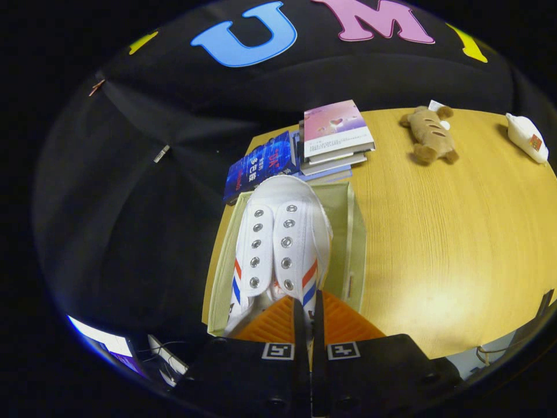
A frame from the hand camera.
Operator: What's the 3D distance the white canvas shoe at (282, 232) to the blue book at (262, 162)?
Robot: About 17.2 inches.
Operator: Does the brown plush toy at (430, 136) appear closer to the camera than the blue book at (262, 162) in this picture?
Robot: Yes.
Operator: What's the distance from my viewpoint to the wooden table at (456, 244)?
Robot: About 9.1 inches.
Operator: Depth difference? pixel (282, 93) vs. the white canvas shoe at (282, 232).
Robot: About 17.0 inches.
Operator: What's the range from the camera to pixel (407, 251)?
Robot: About 11.3 inches.
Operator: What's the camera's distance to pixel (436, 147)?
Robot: About 11.7 inches.
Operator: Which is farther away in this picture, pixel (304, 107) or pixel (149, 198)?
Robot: Pixel (149, 198).
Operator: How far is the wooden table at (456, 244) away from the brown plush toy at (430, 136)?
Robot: About 11.4 inches.
